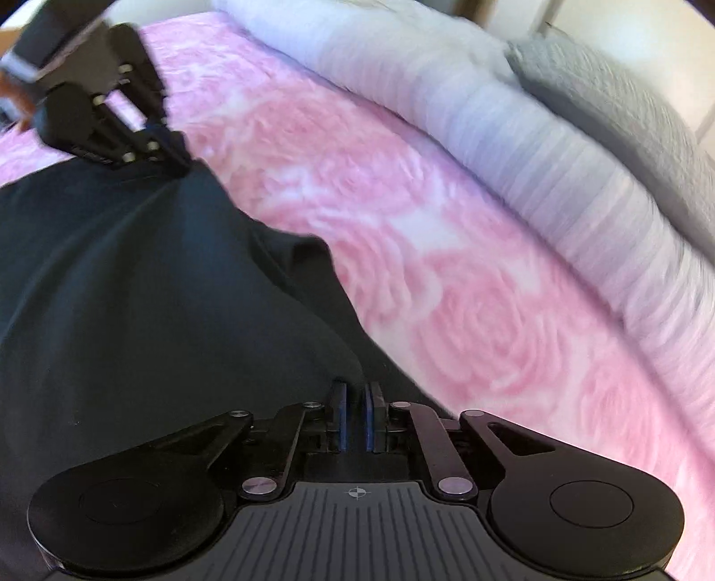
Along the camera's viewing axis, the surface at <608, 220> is 21.0 cm out.
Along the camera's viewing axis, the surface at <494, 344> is 22.4 cm out.
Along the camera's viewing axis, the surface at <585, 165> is 21.5 cm out.
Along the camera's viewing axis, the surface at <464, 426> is 8.6 cm out.
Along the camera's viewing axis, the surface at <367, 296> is 22.2 cm out.
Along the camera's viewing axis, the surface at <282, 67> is 35.6 cm out.
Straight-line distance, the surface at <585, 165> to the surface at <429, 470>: 28.4 cm.
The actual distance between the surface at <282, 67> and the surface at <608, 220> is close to 41.2 cm.
